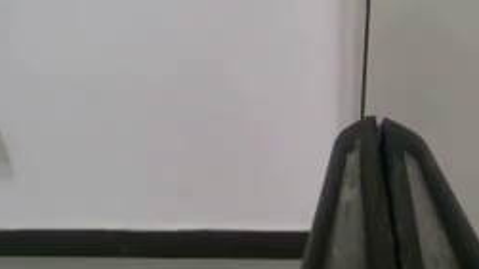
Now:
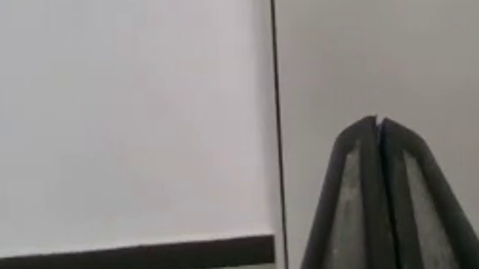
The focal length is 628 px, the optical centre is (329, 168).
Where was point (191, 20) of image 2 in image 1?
[280, 13]
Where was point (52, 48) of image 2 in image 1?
[145, 32]
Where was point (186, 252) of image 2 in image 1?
[253, 241]
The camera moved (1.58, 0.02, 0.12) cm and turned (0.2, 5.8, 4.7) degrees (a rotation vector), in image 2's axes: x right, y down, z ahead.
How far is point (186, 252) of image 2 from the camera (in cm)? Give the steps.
Same point in image 1: (253, 241)
Lens distortion: small
Corrected for the turn = (253, 241) rotated by (-0.2, -5.8, -4.7) degrees = (194, 253)
Parallax in x = 194 - 186 = 8 px, too small to triangulate
Estimated depth ~ 110.8 cm
